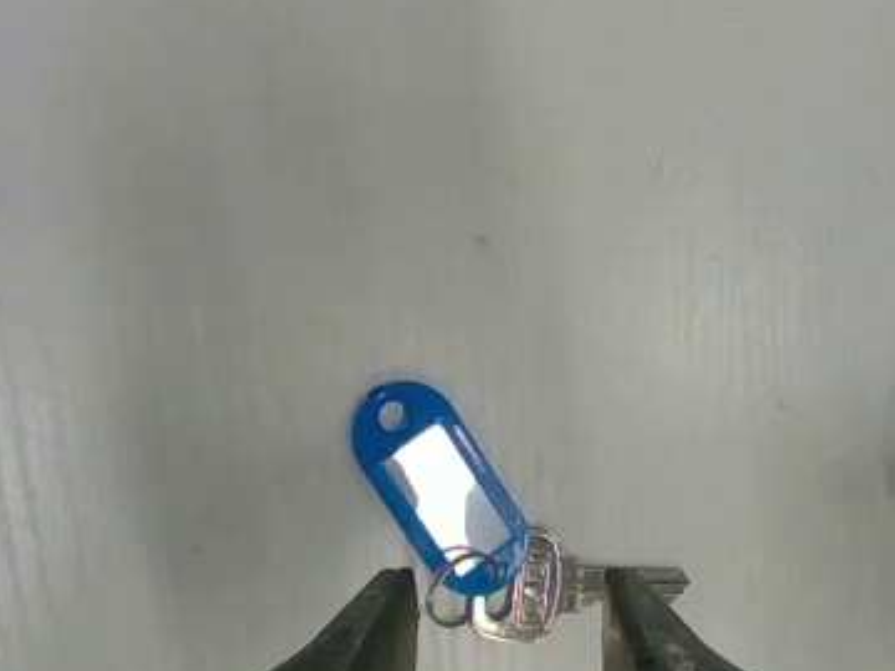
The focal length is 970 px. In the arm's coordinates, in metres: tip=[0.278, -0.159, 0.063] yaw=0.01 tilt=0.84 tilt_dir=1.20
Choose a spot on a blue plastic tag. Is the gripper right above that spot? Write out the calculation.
Blue plastic tag: pixel (413, 446)
Where the gripper would land: (402, 527)
Gap right in the image ≈ 0.003 m
Gap up in the image ≈ 0.017 m
Image right, in the arm's axes = (cos(yaw), sin(yaw)) = (cos(0.01), sin(0.01)) = (1.000, 0.010)
Image up, in the arm's axes = (-sin(yaw), cos(yaw)) = (-0.010, 1.000)
Move = gap right × image right + gap up × image up = 0.003 × (1.000, 0.010) + 0.017 × (-0.010, 1.000) = (0.003, 0.017) m
New position = tip + move = (0.278, -0.159) + (0.003, 0.017) = (0.281, -0.142) m
Distance to move = √(0.003² + 0.017²) = 0.017 m
Lined up (within 0.02 m)? 0.017 < 0.02, so yes
